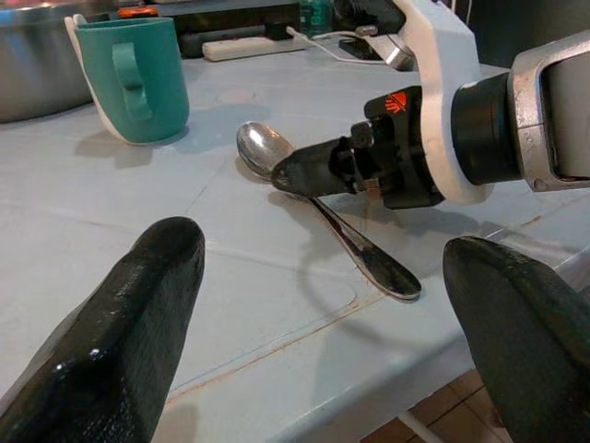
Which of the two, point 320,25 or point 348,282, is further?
point 320,25

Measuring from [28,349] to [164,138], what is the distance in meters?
0.217

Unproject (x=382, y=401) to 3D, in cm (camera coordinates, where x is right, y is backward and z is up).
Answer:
(3.3, -14.3, -7.0)

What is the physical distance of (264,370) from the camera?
0.142 m

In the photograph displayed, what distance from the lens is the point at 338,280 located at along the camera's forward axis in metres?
0.181

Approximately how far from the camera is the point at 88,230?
0.735 ft

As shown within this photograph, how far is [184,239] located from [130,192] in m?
0.196

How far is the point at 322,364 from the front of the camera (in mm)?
144

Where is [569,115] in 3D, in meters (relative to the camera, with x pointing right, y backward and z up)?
(0.095, -0.129, 0.036)

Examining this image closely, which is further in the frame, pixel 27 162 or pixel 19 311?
pixel 27 162

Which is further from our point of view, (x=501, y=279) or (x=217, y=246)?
(x=217, y=246)

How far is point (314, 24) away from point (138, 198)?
0.654 meters

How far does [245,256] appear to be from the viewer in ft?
0.651

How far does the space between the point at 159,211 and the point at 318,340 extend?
139mm

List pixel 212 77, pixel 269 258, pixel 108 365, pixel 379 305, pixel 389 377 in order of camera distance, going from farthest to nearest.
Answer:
1. pixel 212 77
2. pixel 269 258
3. pixel 379 305
4. pixel 389 377
5. pixel 108 365

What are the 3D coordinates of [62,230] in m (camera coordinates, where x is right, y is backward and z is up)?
(-0.143, -0.226, -0.007)

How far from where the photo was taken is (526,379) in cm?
6.7

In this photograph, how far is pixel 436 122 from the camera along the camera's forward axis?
0.152m

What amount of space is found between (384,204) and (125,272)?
0.491 feet

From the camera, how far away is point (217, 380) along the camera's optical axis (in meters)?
0.139

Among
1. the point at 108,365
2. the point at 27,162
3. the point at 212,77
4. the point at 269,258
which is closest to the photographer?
the point at 108,365

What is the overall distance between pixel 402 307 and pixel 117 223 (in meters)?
0.173

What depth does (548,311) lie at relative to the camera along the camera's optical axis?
6.4 cm
